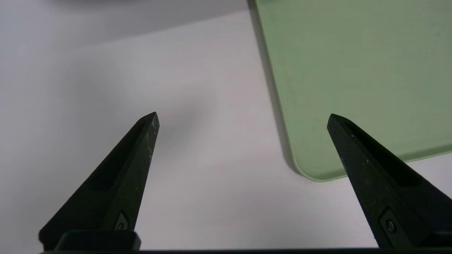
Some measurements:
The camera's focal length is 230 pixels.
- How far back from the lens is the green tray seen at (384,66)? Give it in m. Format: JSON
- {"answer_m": 0.282}
